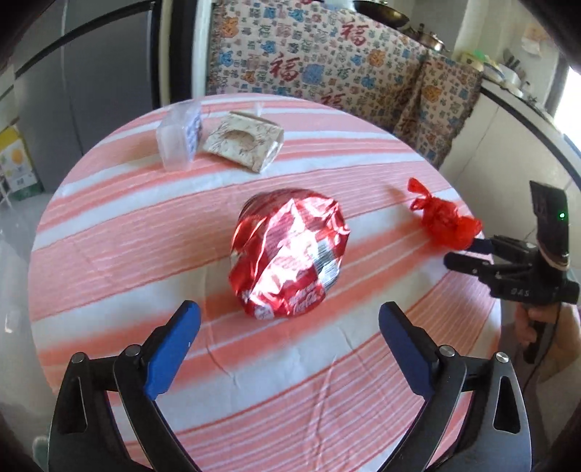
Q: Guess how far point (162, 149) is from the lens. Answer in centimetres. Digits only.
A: 20.2
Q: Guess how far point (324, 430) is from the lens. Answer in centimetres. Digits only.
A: 10.8
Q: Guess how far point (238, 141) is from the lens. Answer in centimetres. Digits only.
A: 24.3
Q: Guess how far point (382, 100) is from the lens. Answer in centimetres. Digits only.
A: 81.5
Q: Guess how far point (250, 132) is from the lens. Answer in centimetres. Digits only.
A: 24.0
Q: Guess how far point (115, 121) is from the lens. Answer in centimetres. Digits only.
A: 58.5
